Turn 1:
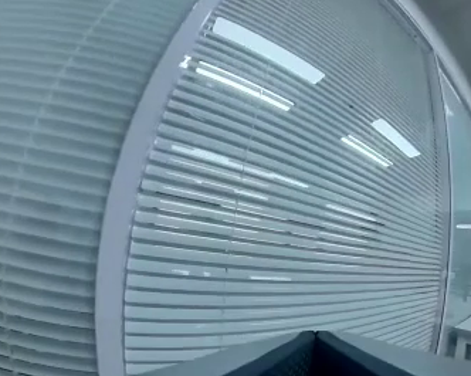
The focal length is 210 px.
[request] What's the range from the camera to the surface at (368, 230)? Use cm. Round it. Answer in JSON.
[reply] {"value_cm": 39}
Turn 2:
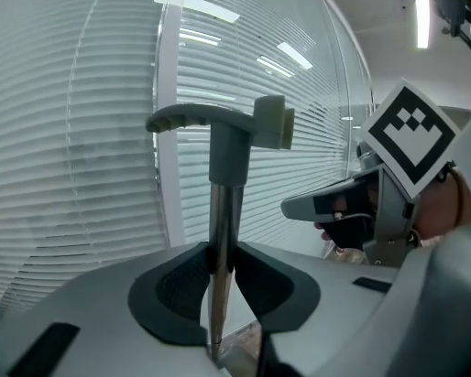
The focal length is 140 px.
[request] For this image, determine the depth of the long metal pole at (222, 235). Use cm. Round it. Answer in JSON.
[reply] {"value_cm": 9}
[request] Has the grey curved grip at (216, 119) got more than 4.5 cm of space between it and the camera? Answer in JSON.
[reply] {"value": true}
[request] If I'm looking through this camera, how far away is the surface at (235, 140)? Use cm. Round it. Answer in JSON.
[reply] {"value_cm": 8}
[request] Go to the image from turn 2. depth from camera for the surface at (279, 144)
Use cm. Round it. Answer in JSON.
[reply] {"value_cm": 7}
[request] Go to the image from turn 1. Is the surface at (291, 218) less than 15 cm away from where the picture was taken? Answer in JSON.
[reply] {"value": false}
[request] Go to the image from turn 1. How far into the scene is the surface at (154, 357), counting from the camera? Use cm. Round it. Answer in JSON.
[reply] {"value_cm": 24}
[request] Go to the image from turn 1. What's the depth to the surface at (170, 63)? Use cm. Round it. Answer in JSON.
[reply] {"value_cm": 33}
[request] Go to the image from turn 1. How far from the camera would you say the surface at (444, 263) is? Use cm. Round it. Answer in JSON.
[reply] {"value_cm": 49}
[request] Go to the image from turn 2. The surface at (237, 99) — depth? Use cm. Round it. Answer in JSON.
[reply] {"value_cm": 28}
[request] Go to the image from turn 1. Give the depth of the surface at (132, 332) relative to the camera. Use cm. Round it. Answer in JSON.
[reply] {"value_cm": 25}
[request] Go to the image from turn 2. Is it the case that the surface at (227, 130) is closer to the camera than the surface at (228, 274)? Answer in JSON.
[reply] {"value": true}
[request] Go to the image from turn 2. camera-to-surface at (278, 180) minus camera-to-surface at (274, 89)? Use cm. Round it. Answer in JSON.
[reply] {"value_cm": 10}
